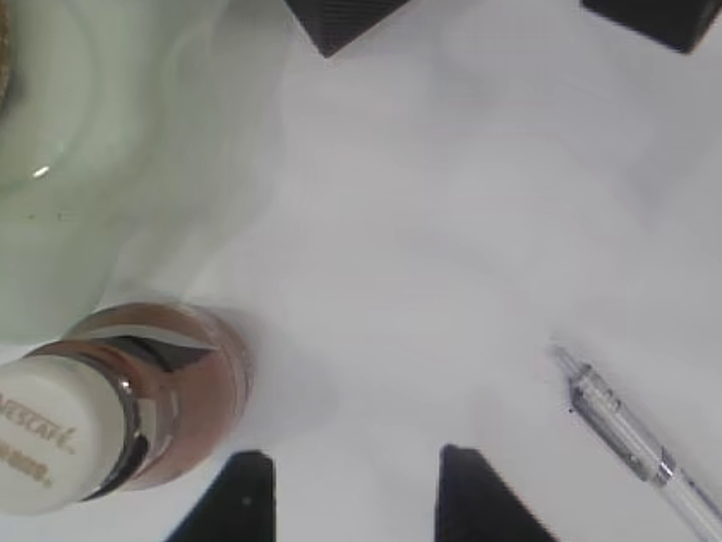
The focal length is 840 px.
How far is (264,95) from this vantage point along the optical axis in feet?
1.109

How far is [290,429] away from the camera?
33.1cm

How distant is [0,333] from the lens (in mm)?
277

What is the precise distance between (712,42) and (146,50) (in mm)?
223

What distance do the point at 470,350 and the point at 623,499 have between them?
0.083 m

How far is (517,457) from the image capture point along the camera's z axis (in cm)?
33.2

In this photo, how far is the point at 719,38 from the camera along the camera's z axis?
343 mm

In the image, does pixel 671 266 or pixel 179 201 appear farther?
pixel 671 266

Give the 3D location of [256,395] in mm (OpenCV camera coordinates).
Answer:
(-41, 49, 331)

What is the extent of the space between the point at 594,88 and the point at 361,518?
0.194 m

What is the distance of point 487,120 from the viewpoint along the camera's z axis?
1.114 feet

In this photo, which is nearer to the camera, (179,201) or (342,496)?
(179,201)

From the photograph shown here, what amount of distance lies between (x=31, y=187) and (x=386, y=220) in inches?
5.51

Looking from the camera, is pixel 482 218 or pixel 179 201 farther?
pixel 482 218

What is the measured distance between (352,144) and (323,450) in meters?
0.122

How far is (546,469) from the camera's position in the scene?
0.332 meters

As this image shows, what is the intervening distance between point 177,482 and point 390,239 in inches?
5.02

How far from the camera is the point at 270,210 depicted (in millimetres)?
335

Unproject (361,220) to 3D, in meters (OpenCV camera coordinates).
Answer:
(0.000, -0.020, 0.336)

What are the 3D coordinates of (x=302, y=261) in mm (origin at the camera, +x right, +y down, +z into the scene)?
(-23, -4, 335)

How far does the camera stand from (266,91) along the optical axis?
33.8 cm
